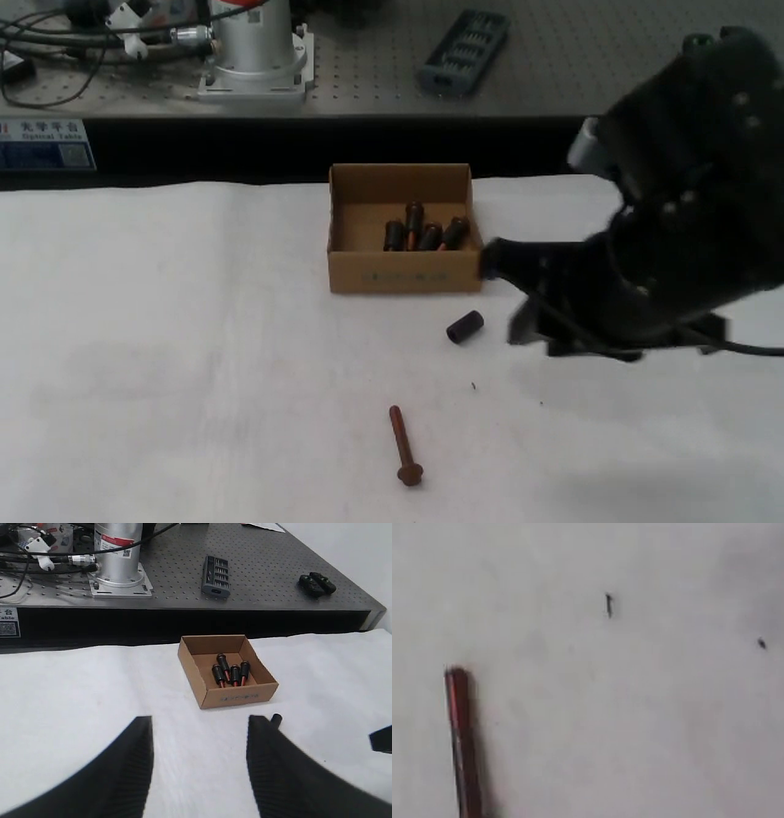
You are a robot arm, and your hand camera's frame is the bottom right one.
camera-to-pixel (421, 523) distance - 27.8 centimetres.
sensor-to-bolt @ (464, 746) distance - 25.7 centimetres.
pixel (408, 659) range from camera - 27.4 centimetres.
